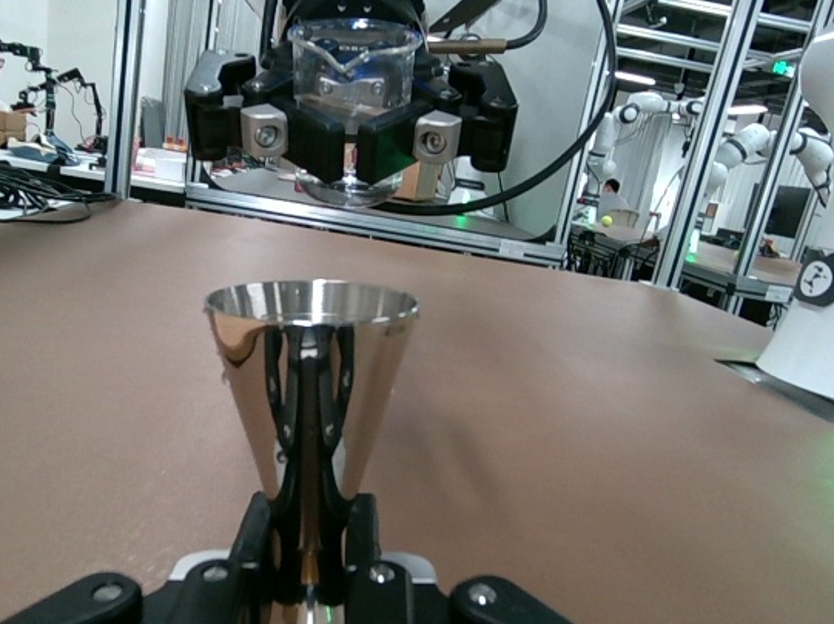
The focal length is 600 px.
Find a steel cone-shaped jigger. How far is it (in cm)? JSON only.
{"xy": [309, 348], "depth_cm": 10.7}
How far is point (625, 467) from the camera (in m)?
0.386
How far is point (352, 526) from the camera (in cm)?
13.9
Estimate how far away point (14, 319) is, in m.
0.461
